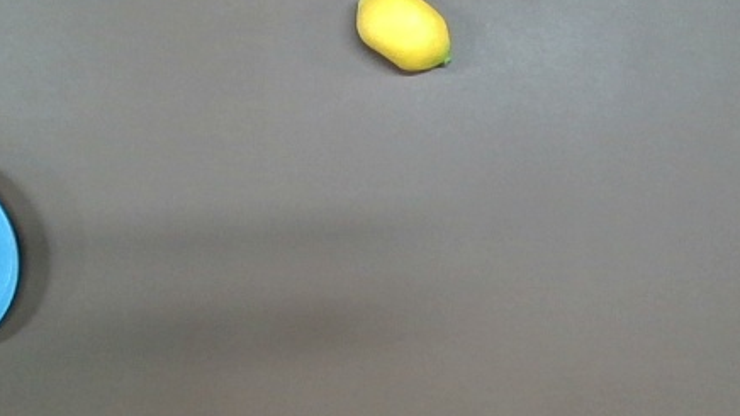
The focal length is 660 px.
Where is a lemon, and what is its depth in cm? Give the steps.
Pixel: (398, 22)
Edge pixels: (386, 56), (424, 0)
Span in pixels = sqrt((424 - 386)**2 + (56 - 0)**2) = 68 px
Actual span ~ 5.7 cm
Depth = focal length * actual span / span in pixels = 660 * 5.7 / 68 = 55.3 cm
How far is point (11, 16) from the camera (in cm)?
60.2
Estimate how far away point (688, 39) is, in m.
0.60
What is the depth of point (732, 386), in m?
0.66
